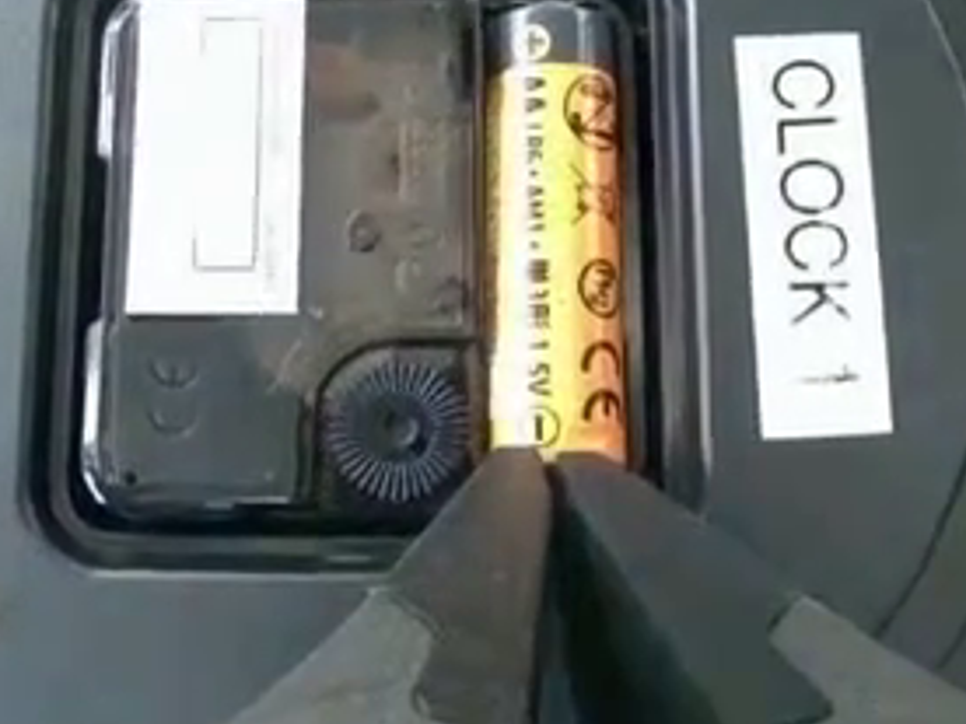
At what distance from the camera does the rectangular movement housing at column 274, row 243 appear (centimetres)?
Roughly 10.8 centimetres from the viewpoint.
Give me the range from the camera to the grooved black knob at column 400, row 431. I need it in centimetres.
Its depth is about 10.4 centimetres.
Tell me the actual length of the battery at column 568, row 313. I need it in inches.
Roughly 1.7 inches.
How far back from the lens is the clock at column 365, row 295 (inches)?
About 4.2 inches.
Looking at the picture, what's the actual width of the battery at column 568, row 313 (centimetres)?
Roughly 1.3 centimetres.
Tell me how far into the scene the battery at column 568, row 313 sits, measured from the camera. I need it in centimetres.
I'd estimate 10.4 centimetres.
